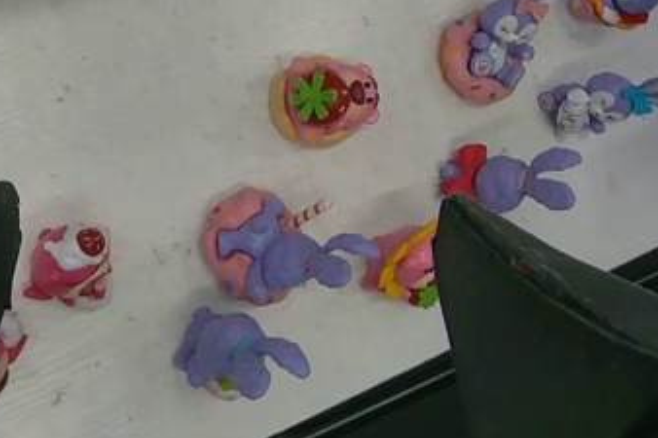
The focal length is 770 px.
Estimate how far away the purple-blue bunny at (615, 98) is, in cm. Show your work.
Actual size ≈ 3.4 cm
Opposite edges: (612, 73), (618, 121)
Size in the image = √((618 - 612)² + (121 - 73)²) = 48 px
Depth = focal length · actual size / size in the image = 770 · 3.4 / 48 = 54.5 cm
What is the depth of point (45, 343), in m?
0.39
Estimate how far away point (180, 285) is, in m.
0.42
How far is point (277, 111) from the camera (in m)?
0.44
